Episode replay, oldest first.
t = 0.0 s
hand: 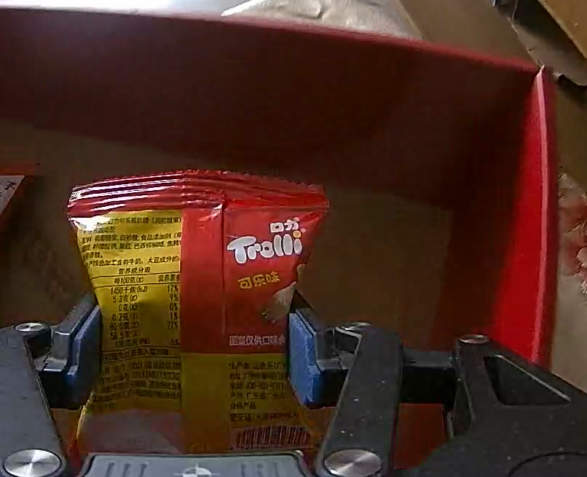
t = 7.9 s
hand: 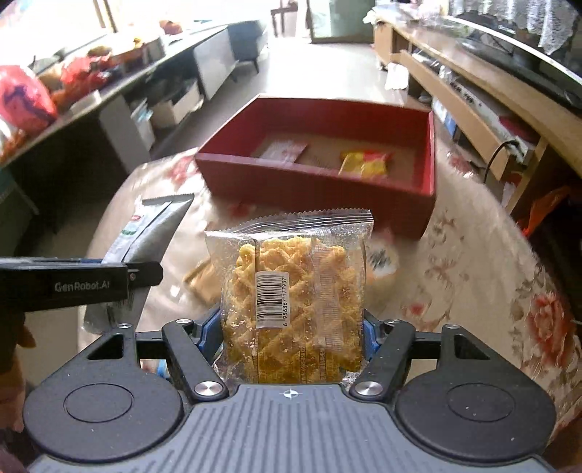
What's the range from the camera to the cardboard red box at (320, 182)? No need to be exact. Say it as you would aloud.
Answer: twenty-six centimetres
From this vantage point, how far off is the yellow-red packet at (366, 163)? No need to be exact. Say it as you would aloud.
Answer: thirty-two centimetres
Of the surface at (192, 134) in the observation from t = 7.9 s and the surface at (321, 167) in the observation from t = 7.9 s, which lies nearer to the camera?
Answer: the surface at (321, 167) in the observation from t = 7.9 s
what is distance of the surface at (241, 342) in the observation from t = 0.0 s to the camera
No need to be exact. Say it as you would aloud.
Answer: twelve centimetres
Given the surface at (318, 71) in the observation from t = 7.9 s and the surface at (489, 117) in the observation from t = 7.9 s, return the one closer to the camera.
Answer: the surface at (489, 117) in the observation from t = 7.9 s
